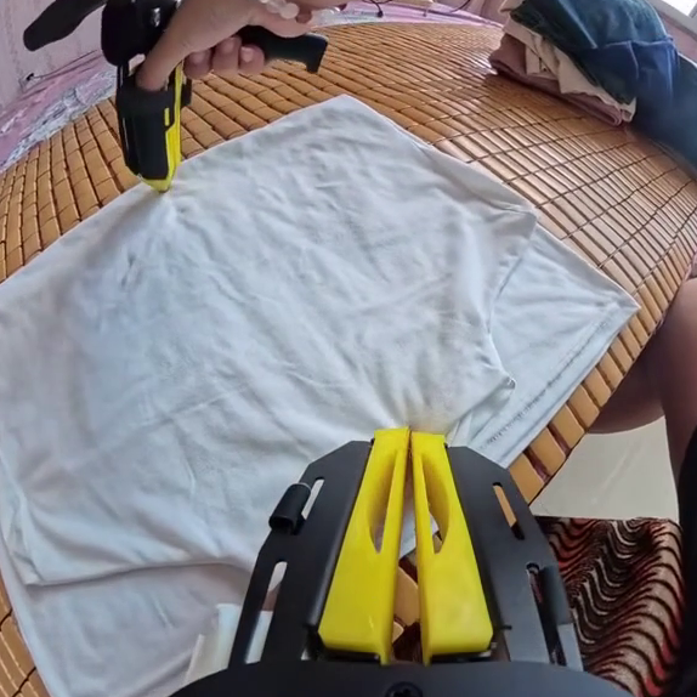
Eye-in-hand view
Is the spot at <445, 315> more than 100 millimeters from where the picture was taken? (Y/N)
Y

Depth estimate for the spot at <281, 322>, please. Reply in plain English.
Around 222 millimeters.

Which object, the spot at <130, 457> or the spot at <543, 177>, has more distance to the camera? Reply in plain English.
It would be the spot at <543, 177>.

Is the gap between the camera and the spot at <241, 219> smaller than 500 millimeters? (Y/N)
Y

Give the depth of the spot at <429, 386> relative to the camera. Reply in plain English.
Somewhere near 201 millimeters.

Estimate the true distance between the spot at <241, 219> and the spot at <514, 374>. Reply in plain English.
I get 239 millimeters.

